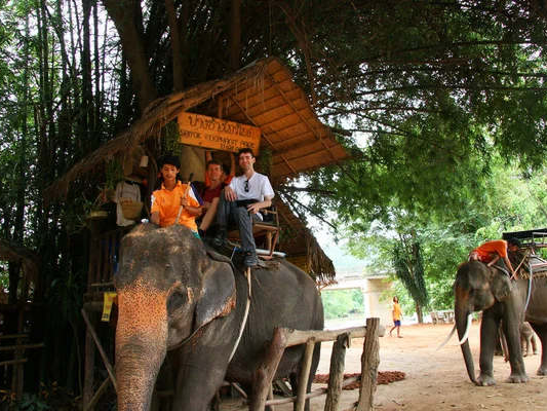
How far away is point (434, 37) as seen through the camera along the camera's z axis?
24.4 feet

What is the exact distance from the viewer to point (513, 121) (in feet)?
25.2

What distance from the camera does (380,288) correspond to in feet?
99.7

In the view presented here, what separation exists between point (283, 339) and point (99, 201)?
293 cm

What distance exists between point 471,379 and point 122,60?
289 inches

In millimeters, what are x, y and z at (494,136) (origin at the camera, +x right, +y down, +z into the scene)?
(3484, -1094, 8116)

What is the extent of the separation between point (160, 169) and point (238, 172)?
5.10ft

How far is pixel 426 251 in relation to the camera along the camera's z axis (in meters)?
23.3

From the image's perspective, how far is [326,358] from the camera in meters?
14.2

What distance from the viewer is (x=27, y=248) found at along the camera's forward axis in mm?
7860

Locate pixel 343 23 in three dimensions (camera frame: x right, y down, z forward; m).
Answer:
(0.92, -2.41, 6.84)

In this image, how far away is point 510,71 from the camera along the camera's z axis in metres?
7.55

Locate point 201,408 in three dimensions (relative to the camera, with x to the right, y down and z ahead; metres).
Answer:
(-0.51, 1.45, 3.71)

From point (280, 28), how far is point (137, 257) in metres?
5.14

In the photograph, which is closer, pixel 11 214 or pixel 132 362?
pixel 132 362

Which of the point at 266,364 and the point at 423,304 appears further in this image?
the point at 423,304

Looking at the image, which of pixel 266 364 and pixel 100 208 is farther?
pixel 100 208

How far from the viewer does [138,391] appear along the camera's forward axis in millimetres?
2956

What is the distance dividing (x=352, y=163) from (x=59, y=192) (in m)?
5.83

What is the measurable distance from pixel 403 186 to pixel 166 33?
16.9 feet

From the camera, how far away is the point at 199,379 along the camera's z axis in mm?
3766

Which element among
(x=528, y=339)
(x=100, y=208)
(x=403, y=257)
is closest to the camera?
(x=100, y=208)

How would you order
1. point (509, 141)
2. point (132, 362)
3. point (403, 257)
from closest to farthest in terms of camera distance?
point (132, 362) → point (509, 141) → point (403, 257)
